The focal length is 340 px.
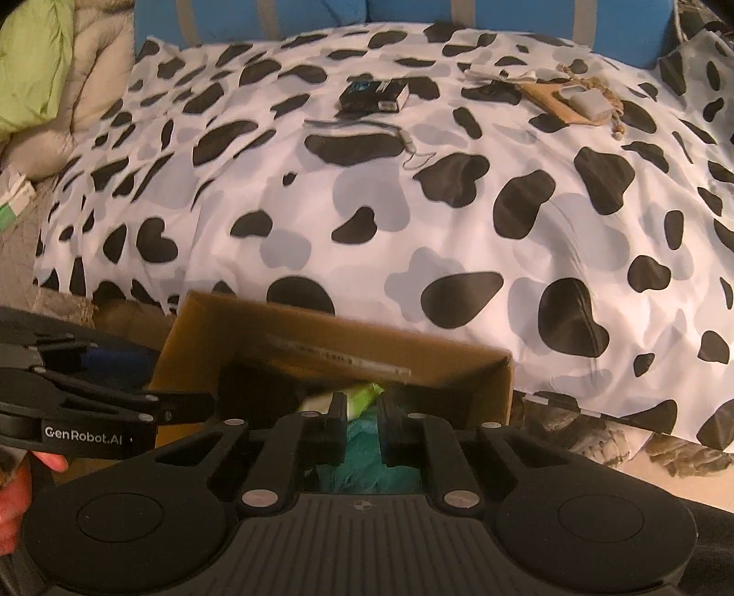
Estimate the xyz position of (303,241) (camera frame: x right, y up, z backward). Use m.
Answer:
(-0.051, 0.069, -0.295)

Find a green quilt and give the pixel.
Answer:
(32, 60)

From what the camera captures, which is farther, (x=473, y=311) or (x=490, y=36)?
(x=490, y=36)

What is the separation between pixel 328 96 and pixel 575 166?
31.0cm

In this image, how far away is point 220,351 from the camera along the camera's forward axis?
0.313 m

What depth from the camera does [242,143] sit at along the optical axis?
364mm

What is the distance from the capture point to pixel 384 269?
0.909 ft

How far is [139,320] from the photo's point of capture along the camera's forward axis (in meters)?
0.681

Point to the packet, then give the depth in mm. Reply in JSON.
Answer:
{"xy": [362, 396], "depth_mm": 288}

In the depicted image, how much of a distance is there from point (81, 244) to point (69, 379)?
17.47 inches

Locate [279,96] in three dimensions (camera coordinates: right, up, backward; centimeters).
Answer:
(-11.7, 31.8, -40.8)

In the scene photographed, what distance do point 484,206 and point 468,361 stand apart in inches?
5.29

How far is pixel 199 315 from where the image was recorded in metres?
0.283

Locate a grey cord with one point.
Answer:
[329,123]

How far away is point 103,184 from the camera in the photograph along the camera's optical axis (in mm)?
418

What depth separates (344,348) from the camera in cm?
26.0

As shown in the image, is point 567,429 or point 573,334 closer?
point 573,334

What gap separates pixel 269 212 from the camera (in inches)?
12.03

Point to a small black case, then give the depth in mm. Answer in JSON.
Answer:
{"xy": [374, 93], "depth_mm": 337}

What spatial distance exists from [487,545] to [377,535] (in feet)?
0.060

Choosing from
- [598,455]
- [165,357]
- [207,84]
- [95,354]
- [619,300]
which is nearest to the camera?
[95,354]

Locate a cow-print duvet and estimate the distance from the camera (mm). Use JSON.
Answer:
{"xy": [458, 206], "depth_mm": 270}
